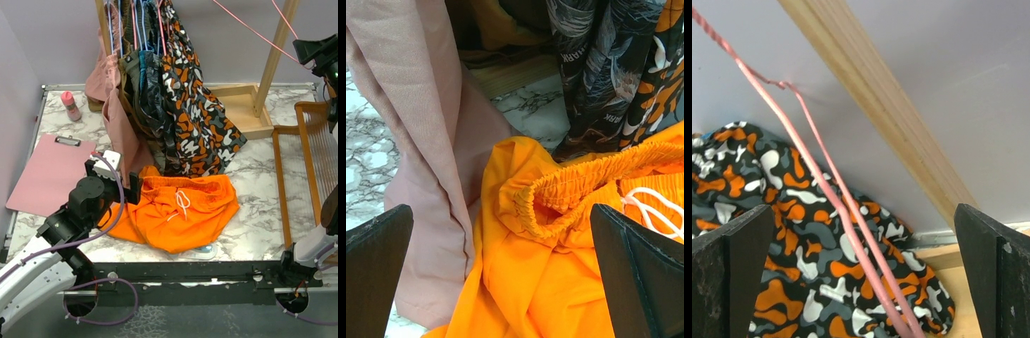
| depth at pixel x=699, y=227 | 40.9 centimetres. |
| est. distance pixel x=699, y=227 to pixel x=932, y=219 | 40.1 centimetres. |
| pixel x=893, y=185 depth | 55.8 centimetres. |
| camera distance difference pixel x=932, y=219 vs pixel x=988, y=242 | 49.9 centimetres. |
